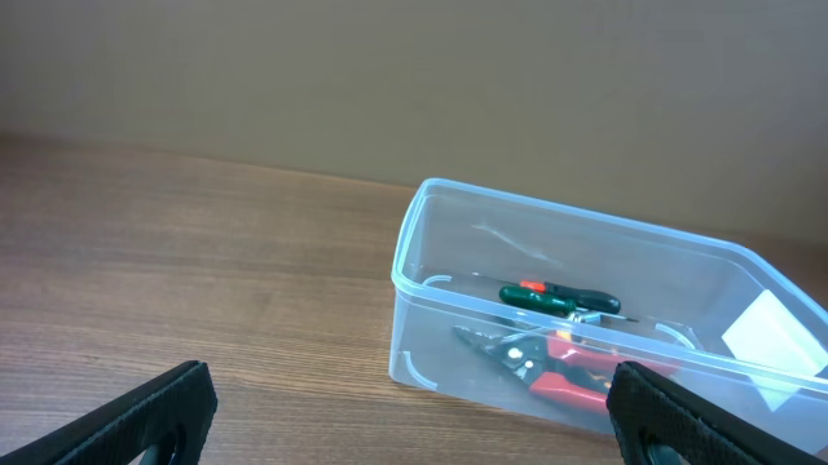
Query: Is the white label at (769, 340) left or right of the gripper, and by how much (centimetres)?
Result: Should be 29.4 cm right.
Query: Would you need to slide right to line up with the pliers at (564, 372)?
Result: Yes.
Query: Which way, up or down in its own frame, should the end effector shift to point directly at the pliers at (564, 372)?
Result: It's down in the gripper's frame.
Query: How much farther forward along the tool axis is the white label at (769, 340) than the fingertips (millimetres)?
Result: 201 mm or so.
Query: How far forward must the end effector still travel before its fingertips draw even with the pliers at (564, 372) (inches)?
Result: 5.8 in along the approach axis.
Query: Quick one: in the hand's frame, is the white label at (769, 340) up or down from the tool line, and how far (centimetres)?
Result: The gripper should go 15.9 cm down.
